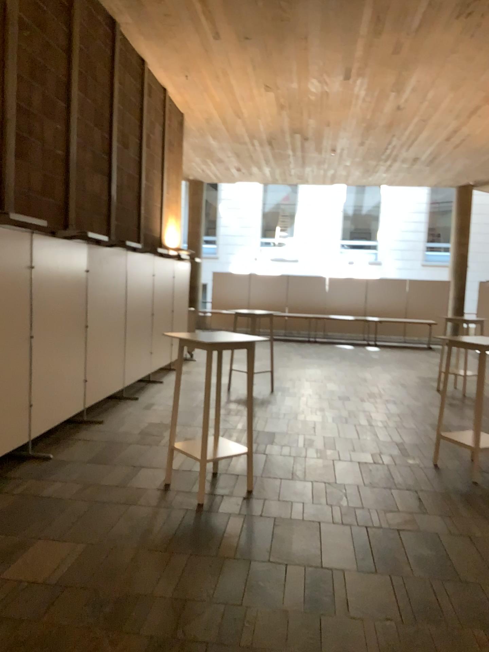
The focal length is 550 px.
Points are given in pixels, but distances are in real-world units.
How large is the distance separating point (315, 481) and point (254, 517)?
878 millimetres

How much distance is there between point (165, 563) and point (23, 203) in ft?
10.7

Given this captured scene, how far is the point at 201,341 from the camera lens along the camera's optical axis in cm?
402

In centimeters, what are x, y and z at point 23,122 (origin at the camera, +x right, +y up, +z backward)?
(-189, 168, -469)

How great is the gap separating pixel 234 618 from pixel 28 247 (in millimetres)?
3354

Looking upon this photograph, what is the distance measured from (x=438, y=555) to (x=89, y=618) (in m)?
2.06

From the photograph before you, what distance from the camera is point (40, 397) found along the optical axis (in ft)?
16.0

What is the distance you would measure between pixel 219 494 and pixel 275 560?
0.98 metres

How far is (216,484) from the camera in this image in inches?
166

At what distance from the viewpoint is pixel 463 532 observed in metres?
3.70

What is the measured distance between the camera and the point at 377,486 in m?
4.40

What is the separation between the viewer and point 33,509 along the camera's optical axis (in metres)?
3.64

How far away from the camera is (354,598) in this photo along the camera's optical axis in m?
2.80

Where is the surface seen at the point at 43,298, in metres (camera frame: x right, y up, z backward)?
(-1.77, 0.18, -4.83)

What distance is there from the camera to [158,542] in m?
3.28

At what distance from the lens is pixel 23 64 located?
4668 mm

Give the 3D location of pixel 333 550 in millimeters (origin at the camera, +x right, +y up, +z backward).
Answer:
(545, -1399, -3314)
